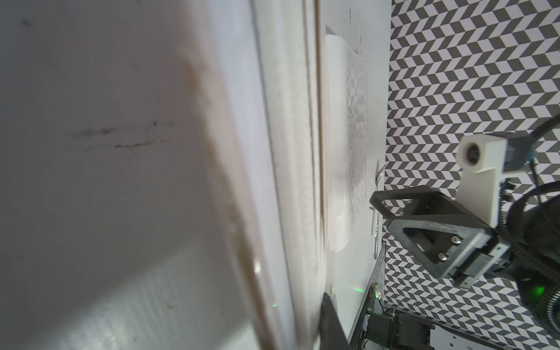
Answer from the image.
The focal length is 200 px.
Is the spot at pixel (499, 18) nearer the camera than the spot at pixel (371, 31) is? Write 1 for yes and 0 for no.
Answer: 0
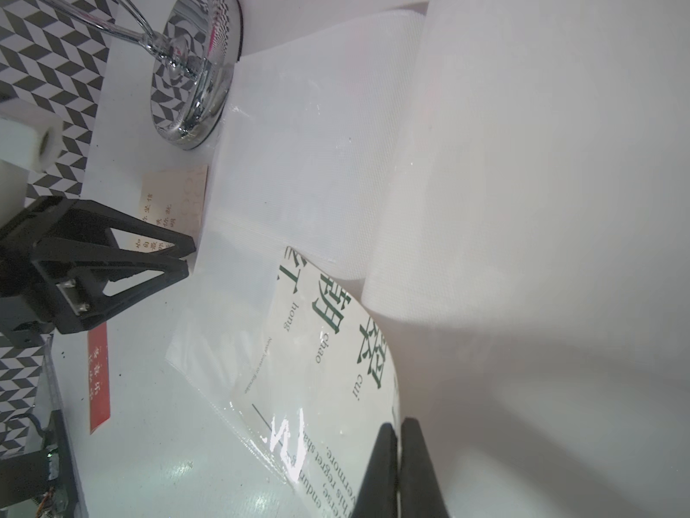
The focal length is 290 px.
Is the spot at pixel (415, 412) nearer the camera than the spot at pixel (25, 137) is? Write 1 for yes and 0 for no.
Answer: 1
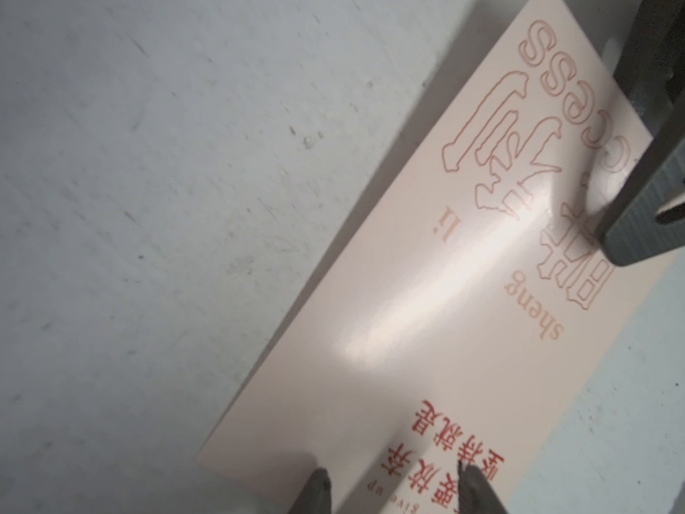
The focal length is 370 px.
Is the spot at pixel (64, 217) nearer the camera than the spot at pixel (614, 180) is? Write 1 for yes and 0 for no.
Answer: 1
